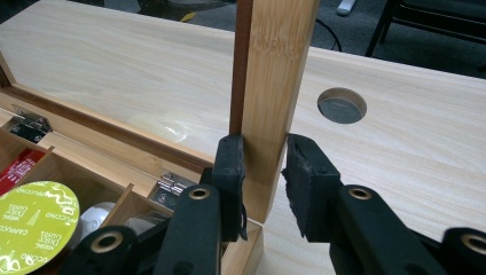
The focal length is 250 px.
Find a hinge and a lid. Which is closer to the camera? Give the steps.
Hinge: at (31, 127), depth ~ 18.0 cm
Lid: at (39, 206), depth ~ 14.5 cm
Compare the depths: 14.5 < 18.0
Closer: lid
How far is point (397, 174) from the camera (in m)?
0.215
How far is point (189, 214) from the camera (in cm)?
6.1
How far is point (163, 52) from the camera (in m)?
0.335
